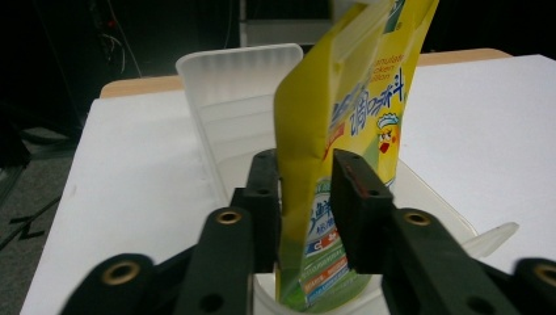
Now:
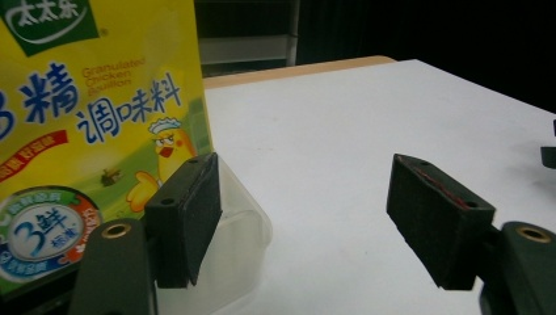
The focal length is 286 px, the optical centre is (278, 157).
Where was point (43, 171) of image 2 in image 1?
[329, 161]
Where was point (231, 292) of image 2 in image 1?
hidden
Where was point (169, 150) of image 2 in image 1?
[386, 146]
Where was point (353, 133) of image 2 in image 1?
[489, 135]
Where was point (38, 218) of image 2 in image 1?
[317, 206]
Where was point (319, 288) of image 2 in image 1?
hidden
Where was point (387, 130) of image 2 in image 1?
[527, 135]
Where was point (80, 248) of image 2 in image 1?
[331, 236]
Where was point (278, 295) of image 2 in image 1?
hidden
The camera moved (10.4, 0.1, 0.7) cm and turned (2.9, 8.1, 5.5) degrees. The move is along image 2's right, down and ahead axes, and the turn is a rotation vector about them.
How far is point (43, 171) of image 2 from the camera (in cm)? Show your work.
In image 1: (329, 161)
Lens distortion: small
Without the rotation = (329, 161) rotated by (-2.9, -8.1, -5.5) degrees = (289, 172)
Shift in x = 289 − 43 = 246 px
Pixels from centre = 289 − 278 = 11 px
Depth = (focal length × move right − pixels from centre × move ahead) / shift = (286 × 10.4 − 11 × 0.7) / 246 = (2974.4 − 7.7) / 246 = 2966.7 / 246 = 12.1 cm
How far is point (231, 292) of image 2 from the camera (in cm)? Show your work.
In image 1: hidden, so can't triangulate
Depth ≈ 17.3 cm
